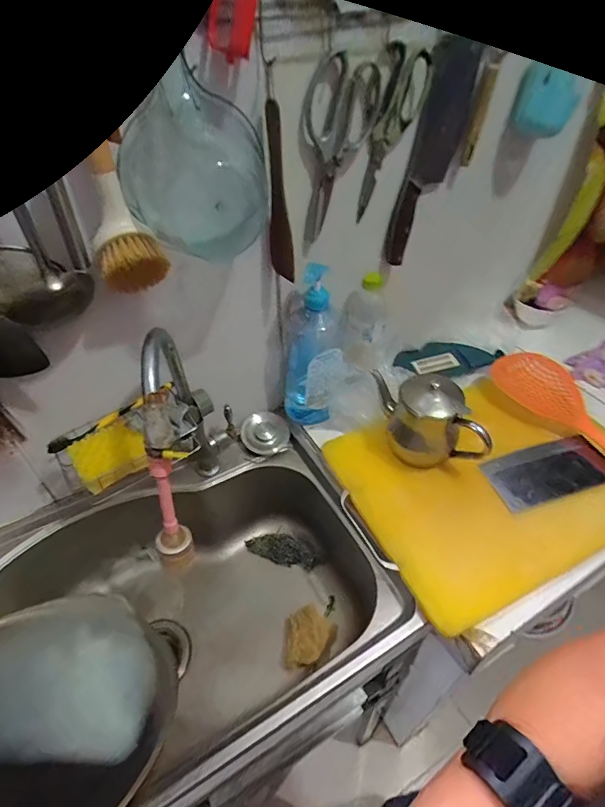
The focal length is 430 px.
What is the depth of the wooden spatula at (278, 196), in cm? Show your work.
Edges: (272, 97), (284, 279)
Actual span parallel to the image plane ≈ 22.5 cm
Span in pixels = √((284 - 272)² + (279 - 97)²) = 182 px
Distance from the camera = focal length × actual span / span in pixels = 430 × 22.5 / 182 = 53.2 cm
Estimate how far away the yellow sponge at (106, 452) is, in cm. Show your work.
Edges: (75, 472), (142, 436)
Actual span parallel to the image plane ≈ 9.9 cm
Span in pixels = √((142 - 75)² + (472 - 436)²) = 76 px
Distance from the camera = focal length × actual span / span in pixels = 430 × 9.9 / 76 = 56.0 cm
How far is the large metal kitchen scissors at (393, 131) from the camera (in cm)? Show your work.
Edges: (431, 54), (356, 212)
Actual span parallel to the image plane ≈ 23.5 cm
Span in pixels = √((431 - 356)² + (212 - 54)²) = 175 px
Distance from the camera = focal length × actual span / span in pixels = 430 × 23.5 / 175 = 57.7 cm
